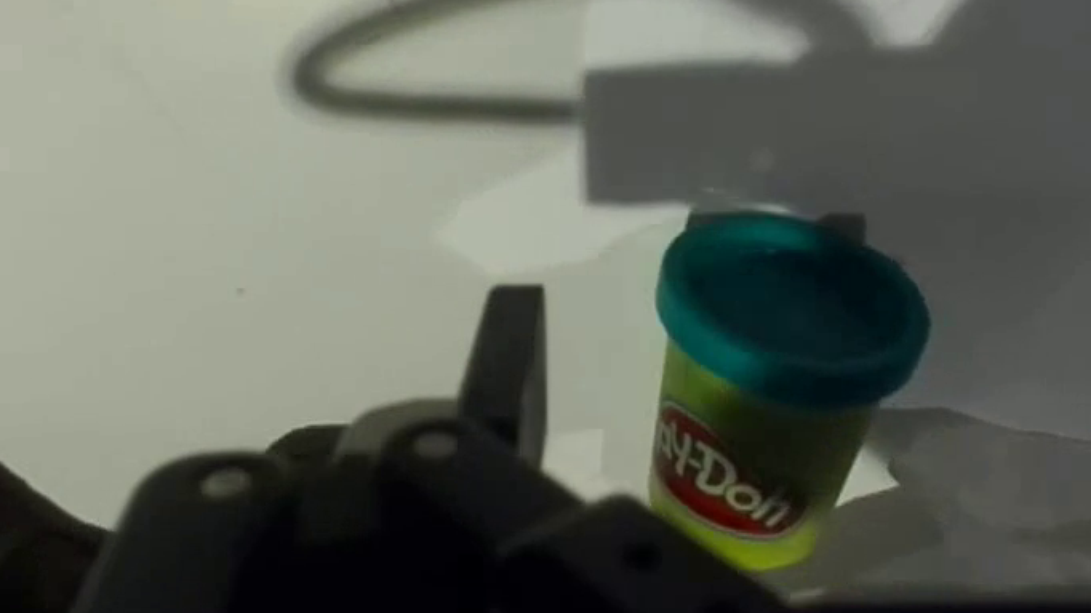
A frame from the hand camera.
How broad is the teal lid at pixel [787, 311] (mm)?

about 50 millimetres

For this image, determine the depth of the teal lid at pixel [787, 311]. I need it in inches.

about 8.7 inches

